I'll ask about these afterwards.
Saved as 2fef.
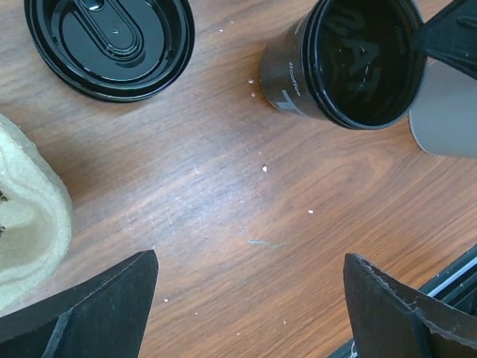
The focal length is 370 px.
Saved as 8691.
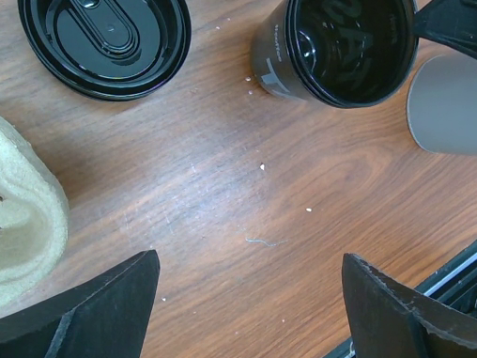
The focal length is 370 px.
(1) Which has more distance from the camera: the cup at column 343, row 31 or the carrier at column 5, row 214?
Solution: cup
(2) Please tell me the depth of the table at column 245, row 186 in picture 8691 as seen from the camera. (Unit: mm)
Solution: 315
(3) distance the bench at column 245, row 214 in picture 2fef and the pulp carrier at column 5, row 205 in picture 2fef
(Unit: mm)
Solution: 172
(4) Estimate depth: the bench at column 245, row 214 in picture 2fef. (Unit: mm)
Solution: 319
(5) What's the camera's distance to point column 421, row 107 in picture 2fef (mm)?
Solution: 362
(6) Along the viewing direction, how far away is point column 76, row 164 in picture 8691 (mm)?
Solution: 264
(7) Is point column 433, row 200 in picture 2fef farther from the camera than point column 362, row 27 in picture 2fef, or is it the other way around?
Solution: point column 433, row 200 in picture 2fef
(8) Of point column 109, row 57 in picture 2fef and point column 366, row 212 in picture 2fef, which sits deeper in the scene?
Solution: point column 366, row 212 in picture 2fef
